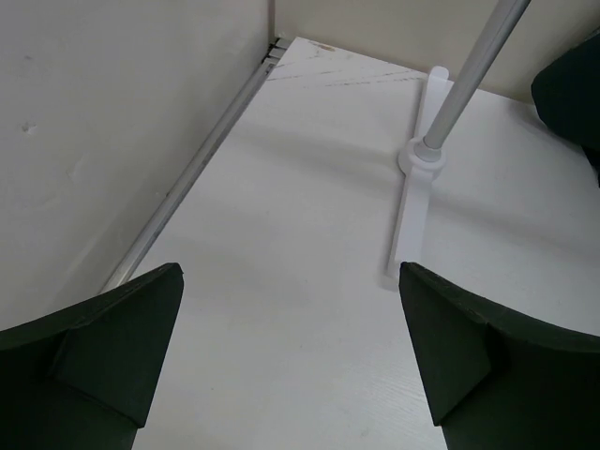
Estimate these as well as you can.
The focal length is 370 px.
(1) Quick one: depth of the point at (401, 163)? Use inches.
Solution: 19.0 inches.
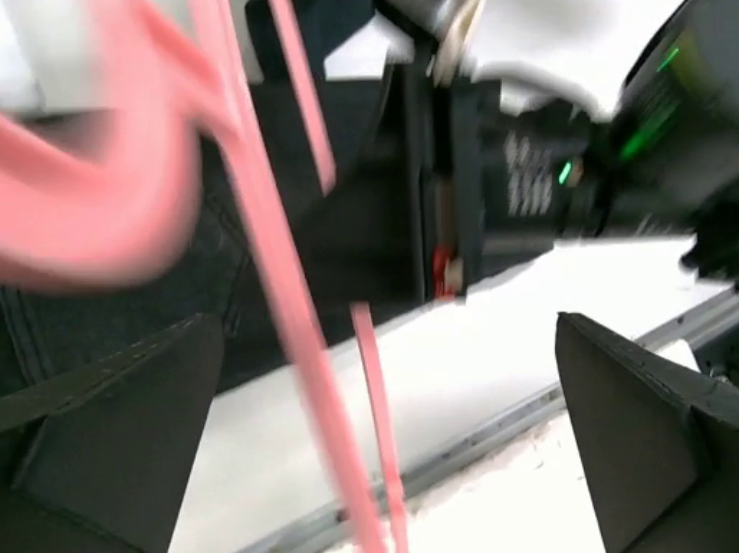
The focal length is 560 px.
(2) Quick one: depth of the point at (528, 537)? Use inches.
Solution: 17.2 inches.
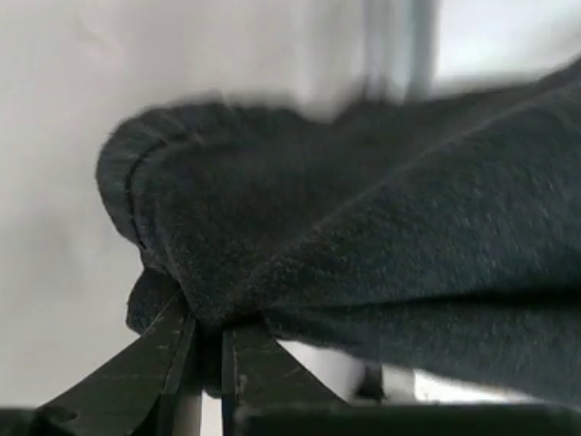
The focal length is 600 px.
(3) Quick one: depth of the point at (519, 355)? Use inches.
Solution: 5.8 inches.
